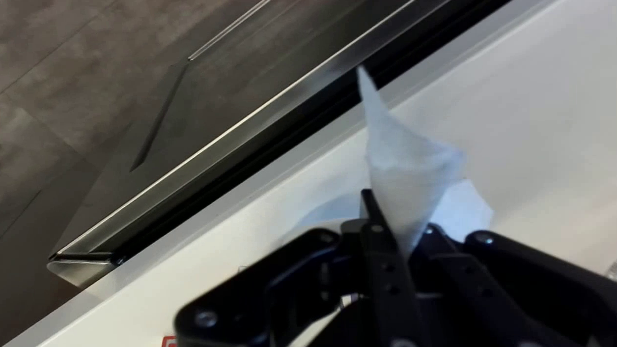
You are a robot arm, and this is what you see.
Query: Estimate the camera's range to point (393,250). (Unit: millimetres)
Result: approx. 108mm
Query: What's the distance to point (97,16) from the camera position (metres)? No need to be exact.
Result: approx. 0.93m
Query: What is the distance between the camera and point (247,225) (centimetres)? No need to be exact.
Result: approx. 29cm
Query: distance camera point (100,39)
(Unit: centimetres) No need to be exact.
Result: approx. 96cm
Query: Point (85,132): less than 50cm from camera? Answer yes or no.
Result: no
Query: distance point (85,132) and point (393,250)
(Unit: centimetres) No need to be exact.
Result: approx. 119cm
